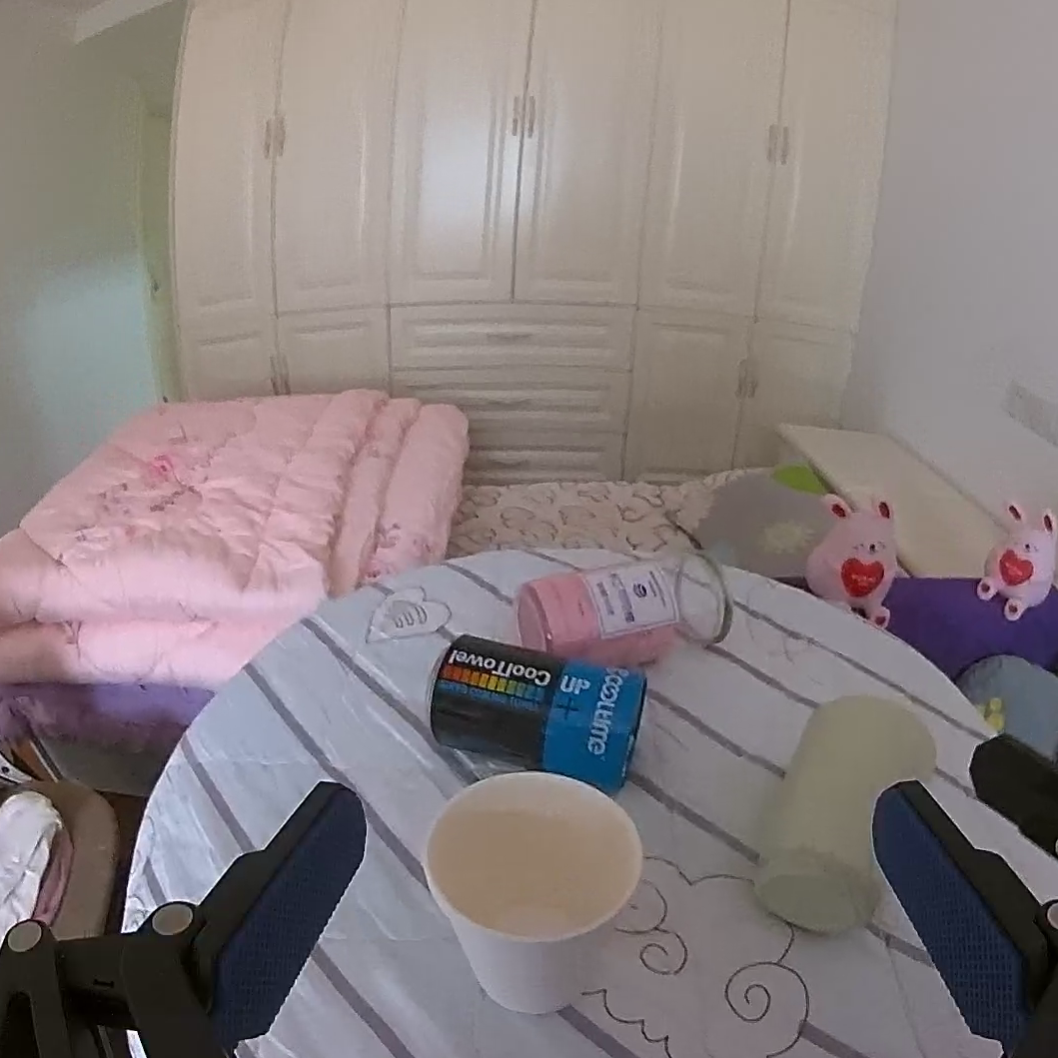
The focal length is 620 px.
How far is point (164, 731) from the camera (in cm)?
81.4
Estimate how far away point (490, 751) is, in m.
0.32
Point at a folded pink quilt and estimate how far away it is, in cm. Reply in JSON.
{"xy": [210, 562], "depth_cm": 74.8}
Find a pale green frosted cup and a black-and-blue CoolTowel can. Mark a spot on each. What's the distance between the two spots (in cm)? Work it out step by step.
Pale green frosted cup: pixel (839, 812), depth ~ 25.0 cm
Black-and-blue CoolTowel can: pixel (541, 704), depth ~ 30.3 cm
Difference in the image plane ~ 14.2 cm
Depth difference = 30.3 - 25.0 = 5.3 cm
Total distance = sqrt(difference in the image plane**2 + depth difference**2) = sqrt(14.2**2 + 5.3**2) = 15.2 cm
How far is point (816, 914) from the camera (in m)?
0.25
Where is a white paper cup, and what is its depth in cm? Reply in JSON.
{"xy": [531, 892], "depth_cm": 18.2}
